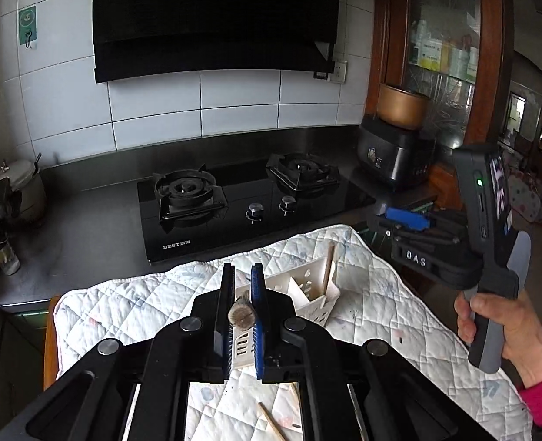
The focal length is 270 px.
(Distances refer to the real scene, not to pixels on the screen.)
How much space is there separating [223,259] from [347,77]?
40.22 inches

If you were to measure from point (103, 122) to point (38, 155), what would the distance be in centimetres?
26.3

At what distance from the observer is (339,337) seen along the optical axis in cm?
44.5

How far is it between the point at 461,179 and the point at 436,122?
1110mm

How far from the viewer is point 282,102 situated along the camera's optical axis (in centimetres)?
102.7

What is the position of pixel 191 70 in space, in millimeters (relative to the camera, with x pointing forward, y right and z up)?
(734, -245, 478)

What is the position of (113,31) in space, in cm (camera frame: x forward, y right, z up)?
(52.3, -43.9, 53.7)

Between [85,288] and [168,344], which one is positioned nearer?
[168,344]

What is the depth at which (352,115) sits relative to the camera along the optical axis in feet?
4.044

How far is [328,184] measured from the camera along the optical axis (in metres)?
0.934

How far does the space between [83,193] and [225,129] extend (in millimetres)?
592

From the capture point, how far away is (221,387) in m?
0.354

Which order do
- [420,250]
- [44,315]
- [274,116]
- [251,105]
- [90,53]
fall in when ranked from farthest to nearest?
[274,116]
[251,105]
[90,53]
[44,315]
[420,250]

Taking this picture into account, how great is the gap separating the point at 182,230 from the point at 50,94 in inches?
25.94

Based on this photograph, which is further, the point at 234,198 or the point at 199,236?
the point at 234,198

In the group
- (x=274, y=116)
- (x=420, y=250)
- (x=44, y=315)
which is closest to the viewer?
(x=420, y=250)

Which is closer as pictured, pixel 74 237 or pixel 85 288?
pixel 85 288

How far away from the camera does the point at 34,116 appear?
1.915ft

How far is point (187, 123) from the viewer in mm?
897

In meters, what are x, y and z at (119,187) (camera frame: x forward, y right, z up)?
(0.834, -0.534, 0.111)

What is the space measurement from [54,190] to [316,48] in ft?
3.737

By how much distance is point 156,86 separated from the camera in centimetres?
76.4

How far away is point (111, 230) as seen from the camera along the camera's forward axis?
65.1cm
